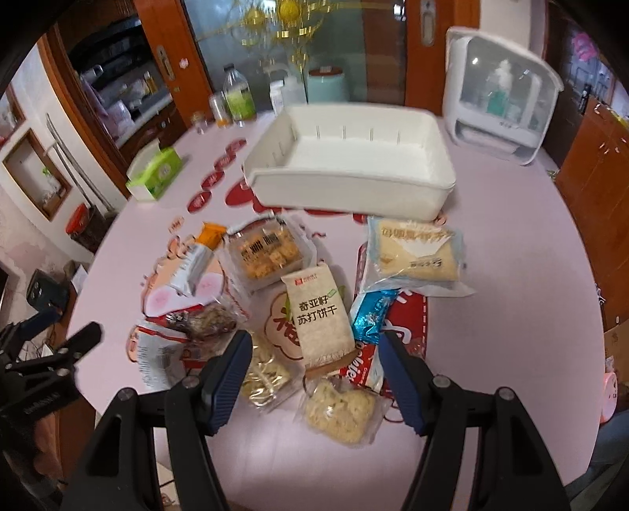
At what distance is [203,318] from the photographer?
277 millimetres

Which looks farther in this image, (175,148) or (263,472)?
(175,148)

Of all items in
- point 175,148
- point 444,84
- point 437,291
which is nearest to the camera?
point 437,291

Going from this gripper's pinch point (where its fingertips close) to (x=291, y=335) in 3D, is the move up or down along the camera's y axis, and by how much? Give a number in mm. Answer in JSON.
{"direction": "down", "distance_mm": 43}

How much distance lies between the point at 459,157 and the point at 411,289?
1.191 feet

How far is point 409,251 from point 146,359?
361 millimetres

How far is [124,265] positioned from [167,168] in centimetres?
26.1

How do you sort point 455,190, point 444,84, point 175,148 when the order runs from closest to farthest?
point 455,190 → point 444,84 → point 175,148

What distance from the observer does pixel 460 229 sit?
12.88 inches

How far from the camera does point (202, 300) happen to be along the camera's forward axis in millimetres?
323

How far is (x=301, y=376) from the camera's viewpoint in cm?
25.8

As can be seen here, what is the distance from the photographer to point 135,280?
0.362 m

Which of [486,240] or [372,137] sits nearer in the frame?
[486,240]

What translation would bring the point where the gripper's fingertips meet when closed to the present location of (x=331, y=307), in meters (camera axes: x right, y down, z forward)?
(0.017, 0.004, 0.133)

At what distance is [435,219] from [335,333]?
0.243m

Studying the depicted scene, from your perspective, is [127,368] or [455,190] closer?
[127,368]

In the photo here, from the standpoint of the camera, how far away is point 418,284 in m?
0.267

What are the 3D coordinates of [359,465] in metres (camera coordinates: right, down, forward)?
(0.049, 0.215, 0.197)

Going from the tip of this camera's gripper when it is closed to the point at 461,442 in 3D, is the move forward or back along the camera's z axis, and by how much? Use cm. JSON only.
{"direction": "back", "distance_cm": 8.3}

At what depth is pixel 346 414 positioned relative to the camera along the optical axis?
0.206m

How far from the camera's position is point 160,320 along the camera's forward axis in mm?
316

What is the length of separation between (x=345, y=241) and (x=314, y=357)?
0.173 meters

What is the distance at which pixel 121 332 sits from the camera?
1.025ft

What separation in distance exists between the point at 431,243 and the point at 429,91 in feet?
1.714

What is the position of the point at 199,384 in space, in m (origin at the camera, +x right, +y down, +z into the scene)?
(-0.042, 0.042, 0.074)

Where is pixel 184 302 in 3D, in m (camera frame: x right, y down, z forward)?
(-0.199, 0.048, 0.326)

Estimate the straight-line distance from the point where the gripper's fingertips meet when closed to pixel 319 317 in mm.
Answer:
131
